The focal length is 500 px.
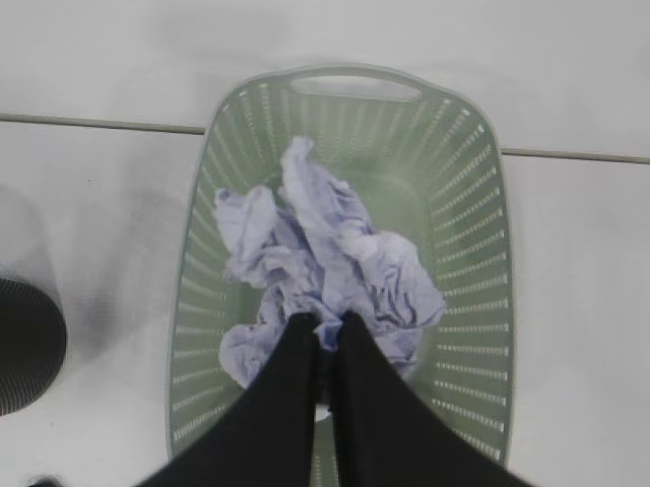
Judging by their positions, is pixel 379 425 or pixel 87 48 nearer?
pixel 379 425

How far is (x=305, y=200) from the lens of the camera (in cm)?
14.5

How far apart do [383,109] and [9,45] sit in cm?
27.4

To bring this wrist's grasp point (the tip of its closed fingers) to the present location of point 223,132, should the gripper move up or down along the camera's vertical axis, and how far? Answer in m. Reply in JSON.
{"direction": "up", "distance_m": 0.075}

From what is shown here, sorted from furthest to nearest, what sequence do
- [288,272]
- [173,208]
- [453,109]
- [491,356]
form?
[173,208] > [453,109] > [491,356] > [288,272]

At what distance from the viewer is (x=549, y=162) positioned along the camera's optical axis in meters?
0.354

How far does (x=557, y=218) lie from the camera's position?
0.345m

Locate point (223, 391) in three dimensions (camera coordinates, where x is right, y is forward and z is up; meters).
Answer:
(-0.057, 0.277, -0.093)

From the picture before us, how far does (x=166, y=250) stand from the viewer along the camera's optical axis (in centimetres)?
32.5

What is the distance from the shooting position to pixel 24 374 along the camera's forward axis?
0.267 metres

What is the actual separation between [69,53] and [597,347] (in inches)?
16.20

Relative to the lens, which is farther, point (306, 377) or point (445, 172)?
point (445, 172)

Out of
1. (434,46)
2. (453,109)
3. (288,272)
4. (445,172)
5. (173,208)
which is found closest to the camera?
(288,272)

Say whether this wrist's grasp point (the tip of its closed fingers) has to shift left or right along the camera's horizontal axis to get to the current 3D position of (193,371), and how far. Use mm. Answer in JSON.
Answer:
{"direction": "left", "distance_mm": 65}

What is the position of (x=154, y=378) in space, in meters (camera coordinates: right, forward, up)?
(-0.105, 0.305, -0.094)

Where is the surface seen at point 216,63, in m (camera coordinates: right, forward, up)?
(-0.080, 0.362, 0.117)

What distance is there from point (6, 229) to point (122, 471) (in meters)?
0.168

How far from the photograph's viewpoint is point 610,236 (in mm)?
344

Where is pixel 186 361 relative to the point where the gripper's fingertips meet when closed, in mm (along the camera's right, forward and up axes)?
(-66, 120, -41)

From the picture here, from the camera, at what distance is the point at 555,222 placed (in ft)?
1.128

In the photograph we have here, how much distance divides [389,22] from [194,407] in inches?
11.75

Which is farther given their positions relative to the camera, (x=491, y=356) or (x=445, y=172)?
(x=445, y=172)

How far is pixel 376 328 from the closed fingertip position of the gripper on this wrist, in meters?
0.023

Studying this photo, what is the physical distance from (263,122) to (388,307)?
17.9 cm

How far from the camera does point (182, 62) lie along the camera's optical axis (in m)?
0.361

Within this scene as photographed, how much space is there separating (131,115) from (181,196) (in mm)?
70

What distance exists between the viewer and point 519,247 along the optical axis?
338 mm
